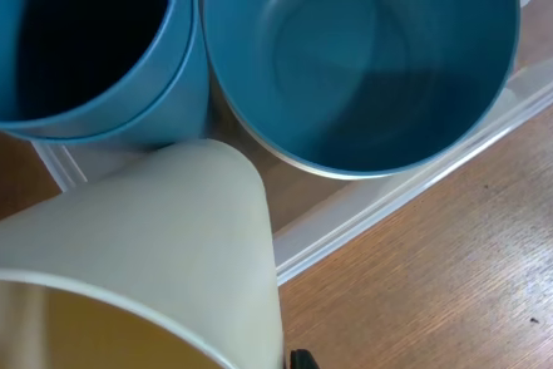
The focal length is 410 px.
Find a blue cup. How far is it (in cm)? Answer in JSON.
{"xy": [364, 80], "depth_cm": 27.7}
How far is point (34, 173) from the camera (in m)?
0.301
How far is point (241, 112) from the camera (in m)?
0.213
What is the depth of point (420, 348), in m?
0.321
